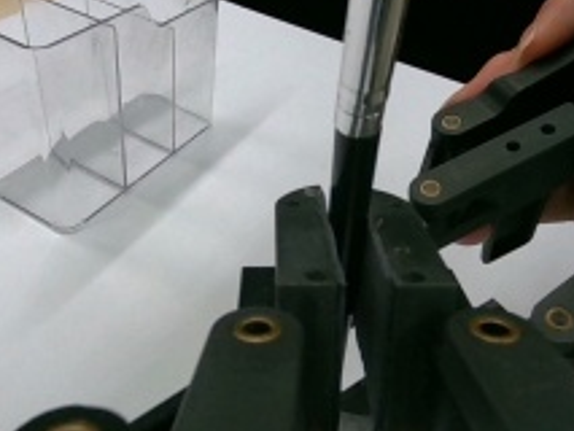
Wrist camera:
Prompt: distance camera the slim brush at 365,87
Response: 7.8 cm.

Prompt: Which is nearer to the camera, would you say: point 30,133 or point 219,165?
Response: Point 30,133.

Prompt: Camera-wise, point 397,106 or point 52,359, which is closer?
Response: Point 52,359.

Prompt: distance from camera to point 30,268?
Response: 27.4 cm.

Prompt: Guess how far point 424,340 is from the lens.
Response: 7.5 cm.

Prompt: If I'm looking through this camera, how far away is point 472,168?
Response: 13.7 cm.

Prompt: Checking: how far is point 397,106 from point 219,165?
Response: 14.2 cm.

